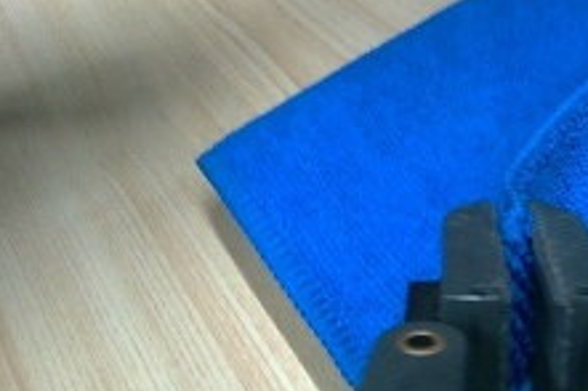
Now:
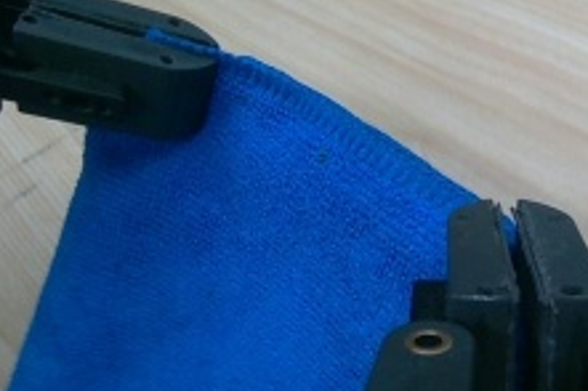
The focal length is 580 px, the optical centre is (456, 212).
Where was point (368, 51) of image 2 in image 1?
out of view
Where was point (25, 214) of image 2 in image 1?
out of view
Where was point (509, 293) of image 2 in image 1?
on the gripper
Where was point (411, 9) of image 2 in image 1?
out of view
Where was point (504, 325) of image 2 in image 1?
on the gripper
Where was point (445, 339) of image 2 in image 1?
on the gripper
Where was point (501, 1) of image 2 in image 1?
out of view
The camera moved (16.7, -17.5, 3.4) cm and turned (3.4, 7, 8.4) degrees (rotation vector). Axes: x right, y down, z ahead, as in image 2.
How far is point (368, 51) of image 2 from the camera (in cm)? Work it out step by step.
Match in image 1: out of view, so can't triangulate
Depth ≈ 30.3 cm
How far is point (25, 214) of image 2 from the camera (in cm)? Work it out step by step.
Match in image 1: out of view, so can't triangulate
Depth ≈ 26.0 cm
